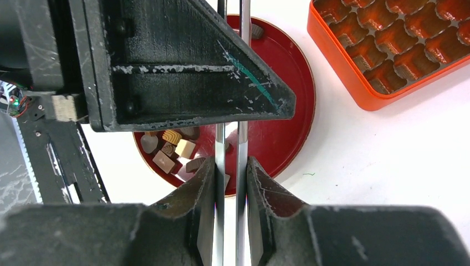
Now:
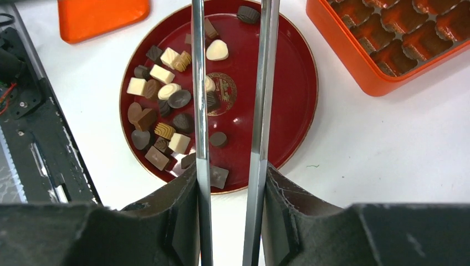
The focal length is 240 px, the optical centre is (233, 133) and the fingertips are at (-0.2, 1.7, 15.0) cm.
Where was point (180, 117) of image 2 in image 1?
[187, 125]
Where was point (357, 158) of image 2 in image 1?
[351, 168]
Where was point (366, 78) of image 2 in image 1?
[360, 94]
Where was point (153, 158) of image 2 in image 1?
[160, 162]
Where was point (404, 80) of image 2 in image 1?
[395, 97]
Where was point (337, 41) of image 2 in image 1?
[334, 58]
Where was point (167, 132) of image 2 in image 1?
[174, 137]
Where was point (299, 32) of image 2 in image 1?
[299, 49]
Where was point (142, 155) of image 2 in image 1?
[150, 158]
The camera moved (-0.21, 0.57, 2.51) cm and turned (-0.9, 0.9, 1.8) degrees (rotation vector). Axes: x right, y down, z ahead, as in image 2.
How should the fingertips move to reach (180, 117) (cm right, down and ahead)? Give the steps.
Match in image 1: (187, 125)
Lens distortion: small
Without the rotation = (187, 125) rotated by (0.9, -0.9, -1.8) degrees = (183, 123)
Shift in y = 123 - 117 = 6 px, too small to triangulate
Depth by eye ≈ 35.7 cm
Right of the camera = (x - centre x) * depth / focal length = (180 - 233) * 35.7 / 240 = -7.9 cm
Down from the camera = (y - centre y) * depth / focal length = (117 - 133) * 35.7 / 240 = -2.4 cm
From the fingertips = (right, down, depth) - fingertips = (-7.9, -2.4, 35.7) - (-0.2, 1.7, 15.0) = (-7.7, -4.1, 20.7) cm
Would closing now pinch that exact spot? no
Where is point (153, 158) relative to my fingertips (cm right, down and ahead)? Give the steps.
Match in image 1: (160, 162)
Lens distortion: small
Without the rotation = (160, 162) rotated by (0.9, -0.9, -1.8) degrees = (157, 161)
Shift in x = 157 - 153 = 4 px, too small to triangulate
Depth by eye ≈ 35.6 cm
Right of the camera = (x - centre x) * depth / focal length = (153 - 233) * 35.6 / 240 = -11.9 cm
Down from the camera = (y - centre y) * depth / focal length = (158 - 133) * 35.6 / 240 = 3.7 cm
From the fingertips = (right, down, depth) - fingertips = (-11.9, 3.7, 35.6) - (-0.2, 1.7, 15.0) = (-11.7, 2.0, 20.6) cm
Would closing now pinch that exact spot? no
